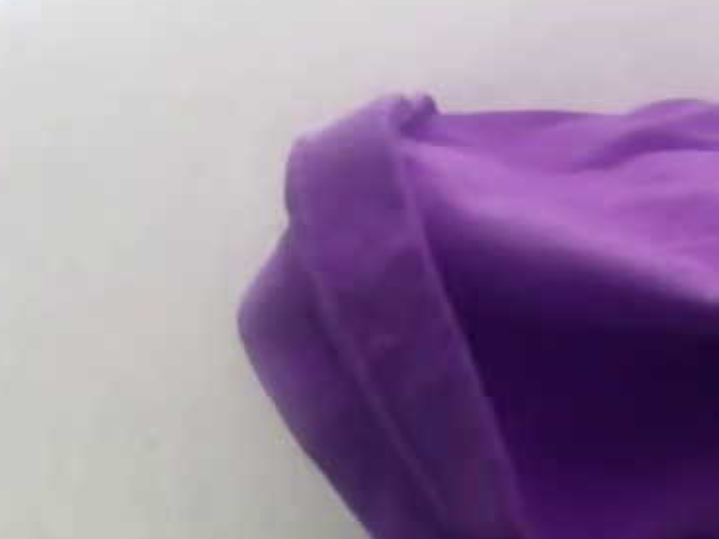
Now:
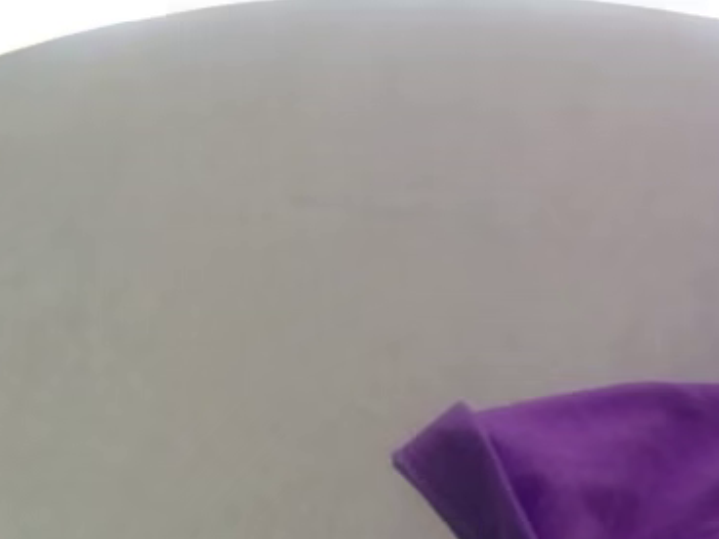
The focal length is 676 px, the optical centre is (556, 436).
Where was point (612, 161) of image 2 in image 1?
[185, 48]
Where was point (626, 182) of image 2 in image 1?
[196, 64]
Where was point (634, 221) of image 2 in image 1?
[196, 103]
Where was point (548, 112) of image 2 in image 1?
[132, 27]
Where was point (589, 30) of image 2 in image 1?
out of view
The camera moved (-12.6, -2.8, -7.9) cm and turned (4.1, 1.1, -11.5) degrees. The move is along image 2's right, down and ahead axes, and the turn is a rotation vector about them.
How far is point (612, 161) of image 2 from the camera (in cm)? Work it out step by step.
In image 1: (185, 48)
Lens distortion: too large to triangulate
Estimated depth ~ 26.3 cm
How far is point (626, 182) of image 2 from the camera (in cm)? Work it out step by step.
In image 1: (196, 64)
Lens distortion: too large to triangulate
Estimated depth ~ 26.1 cm
